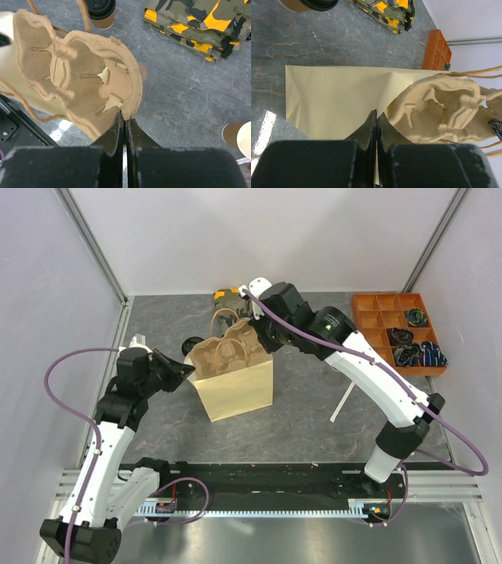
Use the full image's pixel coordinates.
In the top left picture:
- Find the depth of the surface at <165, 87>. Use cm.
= 47.2
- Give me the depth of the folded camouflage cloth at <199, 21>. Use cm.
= 44.1
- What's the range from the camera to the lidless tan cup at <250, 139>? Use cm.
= 36.5
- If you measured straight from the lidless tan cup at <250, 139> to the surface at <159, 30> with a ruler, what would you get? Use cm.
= 36.0
